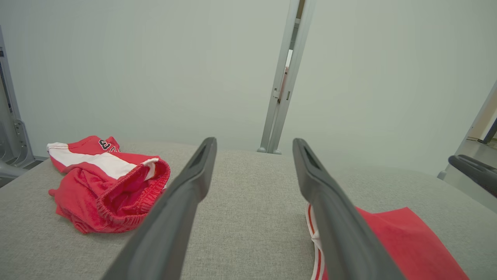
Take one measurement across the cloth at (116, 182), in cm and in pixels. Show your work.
Actual size: about 14.4 cm
Edge pixels: (60, 185), (166, 181)
Apparent size = sqrt((166 - 60)^2 + (185 - 181)^2) = 106 px
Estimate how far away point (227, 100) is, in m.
0.76
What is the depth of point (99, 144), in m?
0.38
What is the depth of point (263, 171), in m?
0.42
